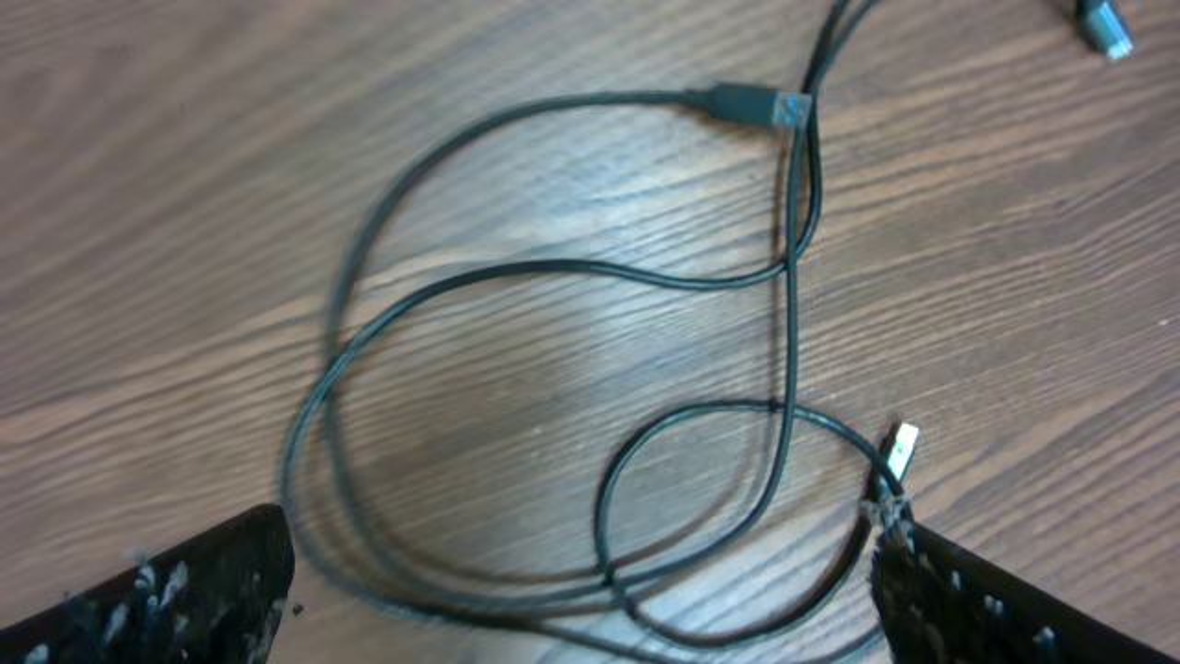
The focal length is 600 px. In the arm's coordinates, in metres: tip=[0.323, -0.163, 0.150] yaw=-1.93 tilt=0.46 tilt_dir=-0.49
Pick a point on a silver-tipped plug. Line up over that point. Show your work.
Silver-tipped plug: at (1099, 30)
Where the gripper would land: (565, 412)
Gap right in the picture ≈ 0.229 m
Gap up in the picture ≈ 0.167 m
Picture right, in the arm's axes = (cos(yaw), sin(yaw)) = (cos(-1.93), sin(-1.93)) = (-0.352, -0.936)
Picture up, in the arm's axes = (-sin(yaw), cos(yaw)) = (0.936, -0.352)
Move = gap right × picture right + gap up × picture up = 0.229 × (-0.352, -0.936) + 0.167 × (0.936, -0.352) = (0.076, -0.273) m
New position = tip + move = (0.323, -0.163) + (0.076, -0.273) = (0.399, -0.436) m
Distance to move = √(0.076² + (-0.273)²) = 0.283 m
Lined up to begin with (within 0.02 m)? 0.283 ≥ 0.02, so no
